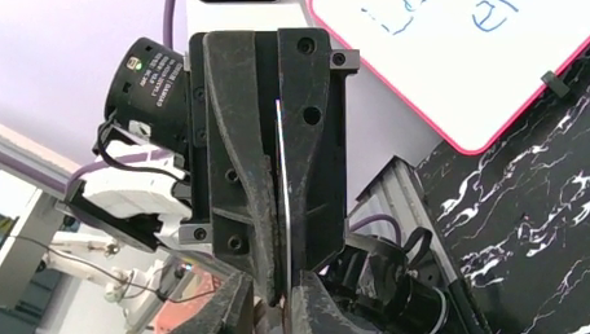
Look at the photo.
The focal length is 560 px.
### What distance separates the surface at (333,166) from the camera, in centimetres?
Roughly 25.4 cm.

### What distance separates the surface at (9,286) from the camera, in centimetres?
Roughly 101.6 cm.

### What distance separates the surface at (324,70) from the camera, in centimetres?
Roughly 23.8 cm.

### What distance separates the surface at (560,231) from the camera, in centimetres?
Roughly 52.3 cm.

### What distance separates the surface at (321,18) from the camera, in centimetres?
Roughly 72.8 cm.

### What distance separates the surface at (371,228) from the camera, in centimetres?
Roughly 82.4 cm.

